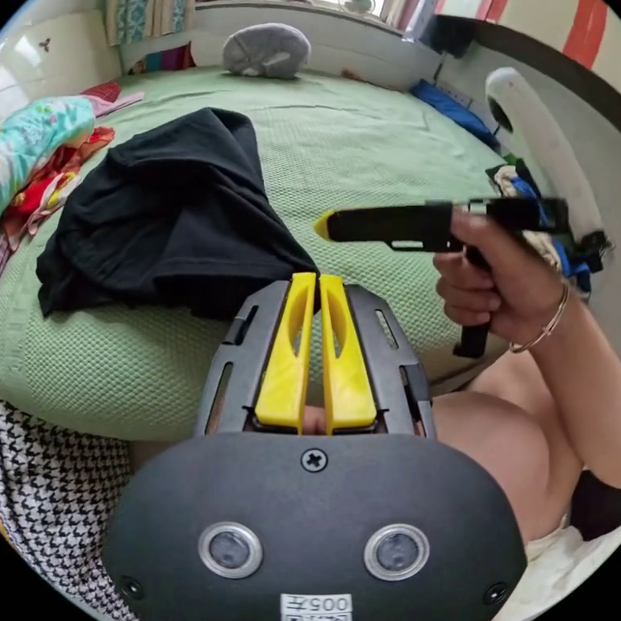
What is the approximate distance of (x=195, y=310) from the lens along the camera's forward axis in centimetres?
23.9

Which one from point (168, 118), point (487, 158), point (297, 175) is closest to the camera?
point (297, 175)

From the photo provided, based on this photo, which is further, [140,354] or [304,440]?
[140,354]

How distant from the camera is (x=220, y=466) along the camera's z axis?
0.05 metres

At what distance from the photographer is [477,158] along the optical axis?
0.64 meters

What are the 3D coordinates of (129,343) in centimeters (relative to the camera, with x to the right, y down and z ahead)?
(-21.6, 4.4, 22.1)

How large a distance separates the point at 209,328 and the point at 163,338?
0.06 m

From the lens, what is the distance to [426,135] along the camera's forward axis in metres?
0.61

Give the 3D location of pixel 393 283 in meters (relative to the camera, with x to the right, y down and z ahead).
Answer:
(0.119, -0.037, 0.307)

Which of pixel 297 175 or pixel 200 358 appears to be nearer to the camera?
pixel 200 358

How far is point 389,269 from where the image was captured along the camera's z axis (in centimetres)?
31.5

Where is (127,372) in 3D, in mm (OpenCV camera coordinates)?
(-214, 77, 212)

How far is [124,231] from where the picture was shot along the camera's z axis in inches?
9.52

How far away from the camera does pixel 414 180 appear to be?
17.28 inches

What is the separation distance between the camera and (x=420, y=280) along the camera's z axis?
31.6cm

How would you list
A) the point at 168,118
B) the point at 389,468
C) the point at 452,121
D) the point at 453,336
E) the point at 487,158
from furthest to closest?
the point at 452,121, the point at 487,158, the point at 168,118, the point at 453,336, the point at 389,468

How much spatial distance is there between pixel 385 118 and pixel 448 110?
0.91 metres

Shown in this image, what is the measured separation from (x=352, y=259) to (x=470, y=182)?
1.751 ft

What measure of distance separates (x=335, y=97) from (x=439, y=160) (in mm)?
559

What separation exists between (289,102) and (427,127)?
61.3 cm

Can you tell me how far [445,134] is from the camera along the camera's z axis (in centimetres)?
70.2

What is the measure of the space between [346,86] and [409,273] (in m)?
1.30

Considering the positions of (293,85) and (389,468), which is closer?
(389,468)
